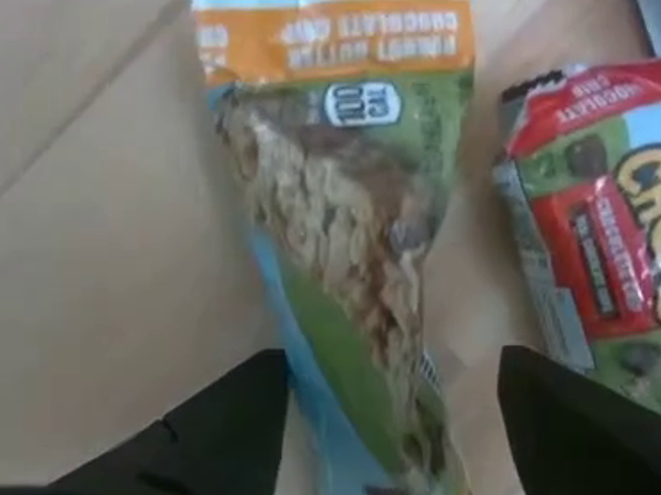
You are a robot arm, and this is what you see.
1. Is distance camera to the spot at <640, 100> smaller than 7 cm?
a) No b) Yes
a
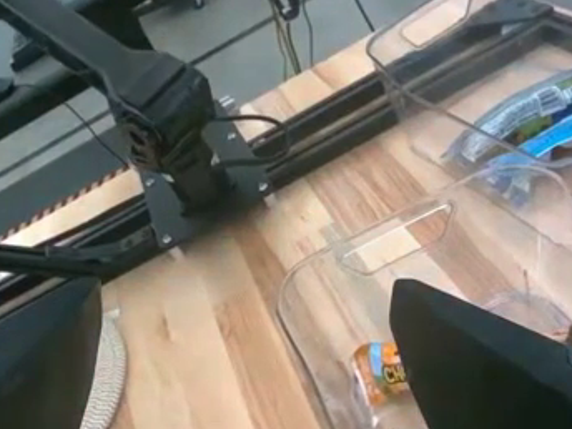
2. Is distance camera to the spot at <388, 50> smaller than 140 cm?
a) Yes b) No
a
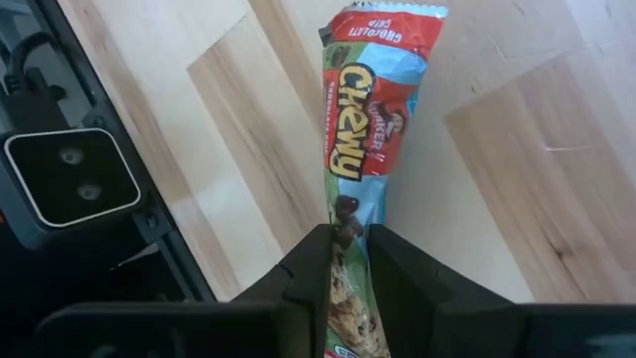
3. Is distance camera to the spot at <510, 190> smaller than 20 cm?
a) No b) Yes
b
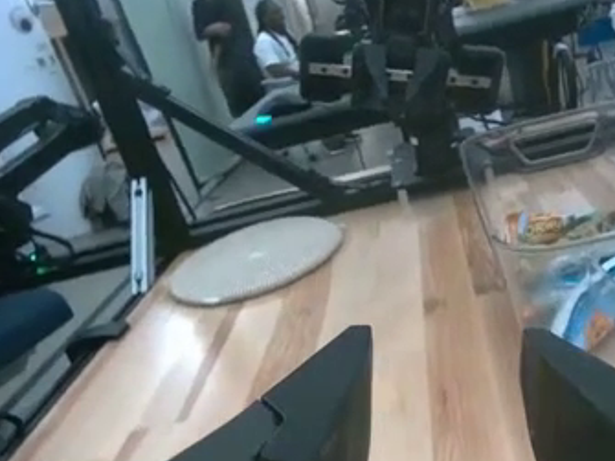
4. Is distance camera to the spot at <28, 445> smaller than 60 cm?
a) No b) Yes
b
